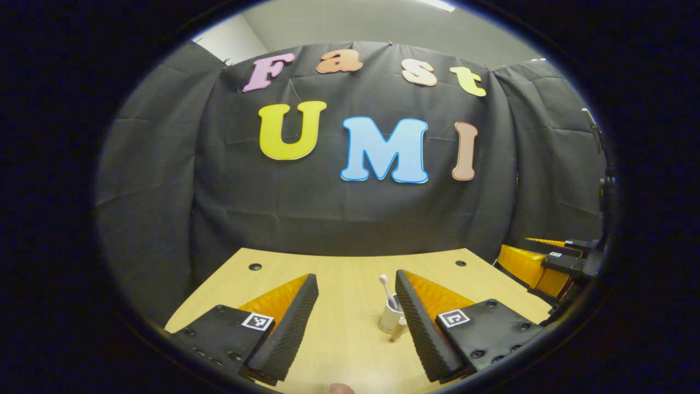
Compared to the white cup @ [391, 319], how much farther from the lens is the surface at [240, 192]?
37.1 cm
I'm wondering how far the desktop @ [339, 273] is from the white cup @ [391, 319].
35.8 cm
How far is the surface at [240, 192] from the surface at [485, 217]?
121.5 cm
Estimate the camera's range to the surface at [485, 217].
71.8 cm
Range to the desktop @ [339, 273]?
63.7 cm
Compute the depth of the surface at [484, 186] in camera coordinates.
67.4 cm
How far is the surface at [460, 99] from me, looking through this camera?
58.6 cm
